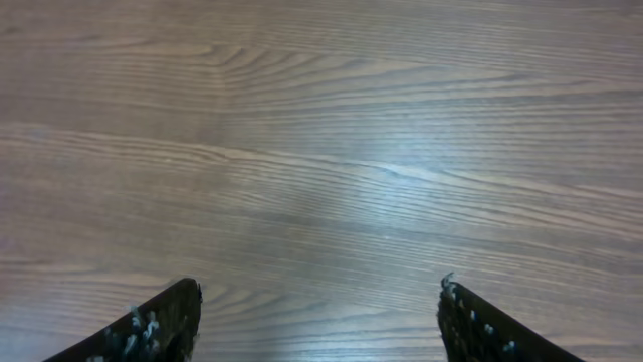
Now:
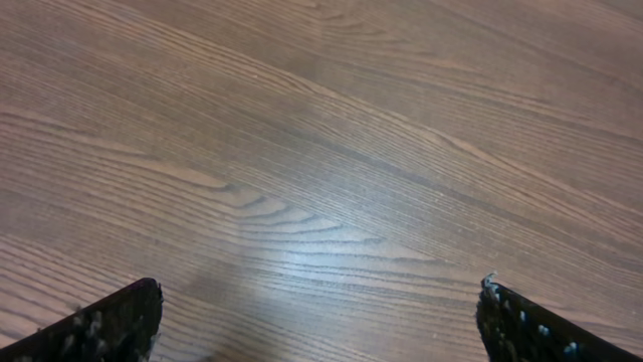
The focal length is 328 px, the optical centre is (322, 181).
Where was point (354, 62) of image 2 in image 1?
[265, 107]
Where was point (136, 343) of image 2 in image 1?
on the gripper
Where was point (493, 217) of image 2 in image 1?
[453, 249]
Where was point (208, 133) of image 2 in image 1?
[141, 234]
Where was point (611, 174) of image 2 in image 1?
[620, 152]
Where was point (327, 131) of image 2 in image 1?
[250, 199]
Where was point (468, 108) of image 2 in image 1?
[411, 120]
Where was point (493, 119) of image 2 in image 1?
[446, 124]
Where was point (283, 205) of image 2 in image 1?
[225, 288]
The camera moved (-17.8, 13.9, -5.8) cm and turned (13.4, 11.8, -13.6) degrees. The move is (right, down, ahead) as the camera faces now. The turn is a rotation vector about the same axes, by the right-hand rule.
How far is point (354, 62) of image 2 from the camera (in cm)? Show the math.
In image 1: (265, 107)
Lens distortion: small
Without the rotation = (265, 107) rotated by (-13.4, -11.8, 13.6) degrees = (206, 163)
Shift in x = 206 − 354 = -148 px
Pixels from centre = 206 − 322 = -116 px
Depth = (focal length × move right − pixels from centre × move ahead) / shift = (328 × (-17.8) − (-116) × (-5.8)) / (-148) = (-5838.4 − 672.8) / (-148) = -6511.2 / (-148) = 44.0 cm
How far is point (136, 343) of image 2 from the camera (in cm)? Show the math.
In image 1: it moves with the camera, so can't triangulate
Estimated depth ≈ 8.4 cm
